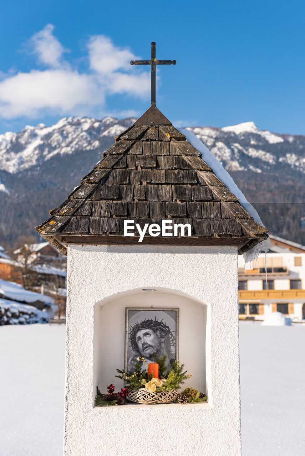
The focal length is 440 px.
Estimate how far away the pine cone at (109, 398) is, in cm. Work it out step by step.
Edges: (102, 396), (118, 396)
Real span ≈ 17.6 cm
Span in pixels = 118 - 102 = 16 px
Distance from the camera = focal length × real span / span in pixels = 440 × 17.6 / 16 = 484.0 cm
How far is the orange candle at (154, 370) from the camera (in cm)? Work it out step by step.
Edges: (154, 362), (154, 377)
Real span ≈ 16.8 cm
Span in pixels = 377 - 362 = 15 px
Distance from the camera = focal length × real span / span in pixels = 440 × 16.8 / 15 = 492.8 cm
